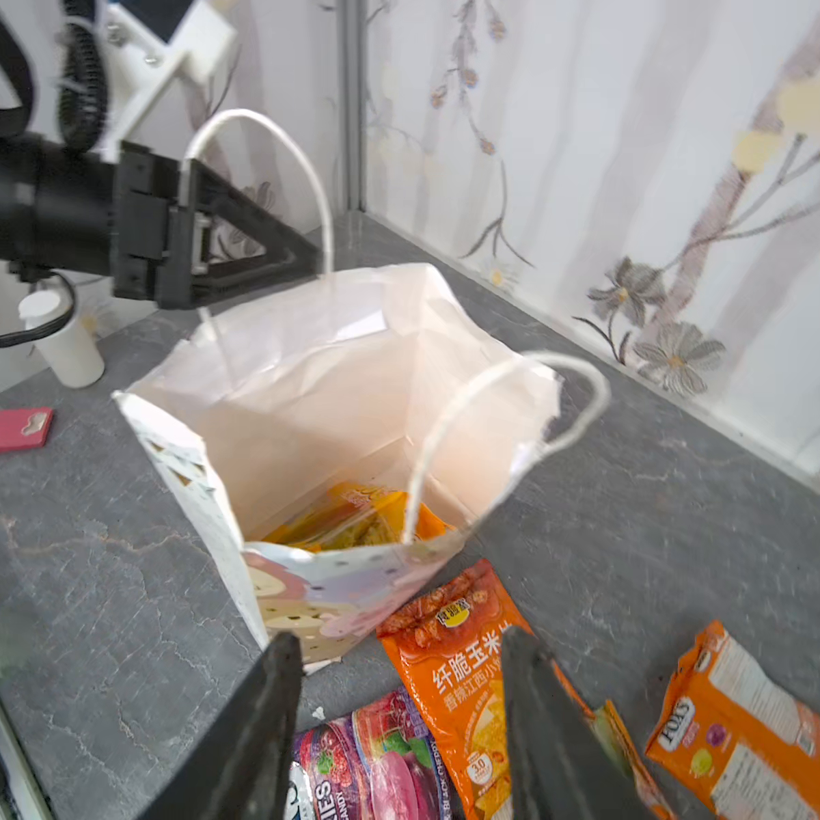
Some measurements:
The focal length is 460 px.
Query: Is the orange packet at (464, 675) on the right-hand or left-hand side of the white paper bag at (329, 397) in this picture?
A. left
B. right
Result: B
Query: Relative to the photo, should the white paper bag at (329, 397) be pushed down or up so it arrives at the orange packet at (464, 675)?
A. up
B. down
Result: B
Query: Would going 12 cm forward leave the gripper's fingertips short of the orange packet at (464, 675)?
A. No
B. Yes
Result: B
